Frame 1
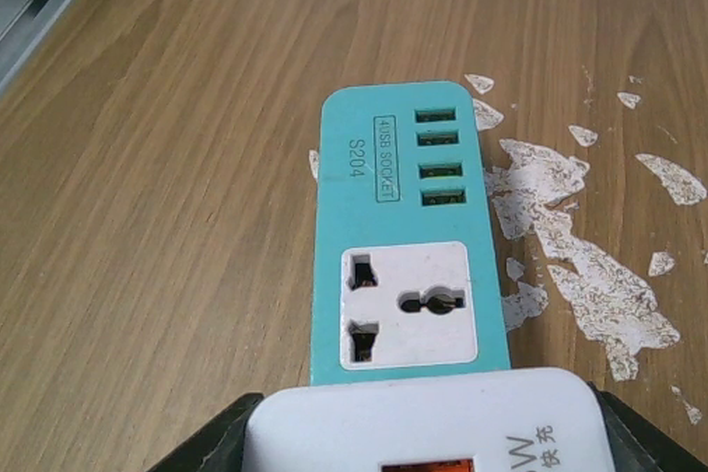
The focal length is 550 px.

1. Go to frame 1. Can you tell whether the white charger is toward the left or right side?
right
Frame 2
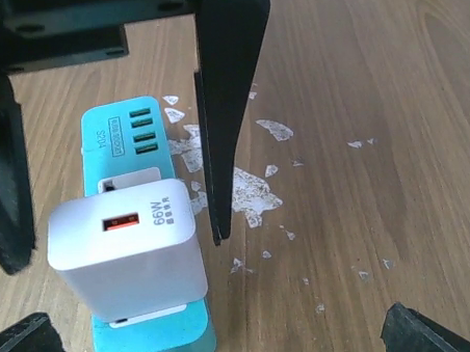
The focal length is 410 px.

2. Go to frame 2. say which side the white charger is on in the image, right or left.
left
